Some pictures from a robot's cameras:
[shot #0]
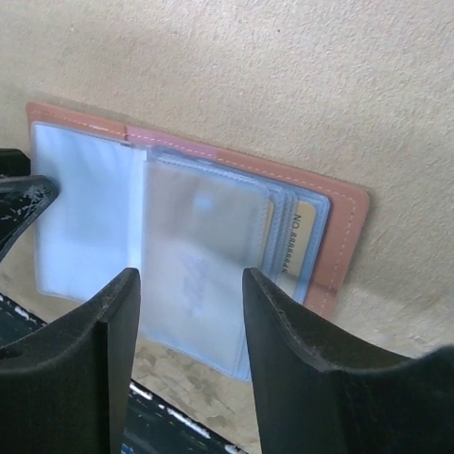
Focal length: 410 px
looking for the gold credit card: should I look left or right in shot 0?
right

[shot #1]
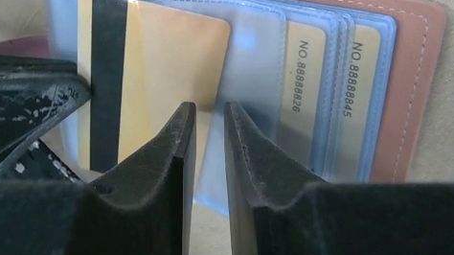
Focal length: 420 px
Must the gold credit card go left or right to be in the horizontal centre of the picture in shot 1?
right

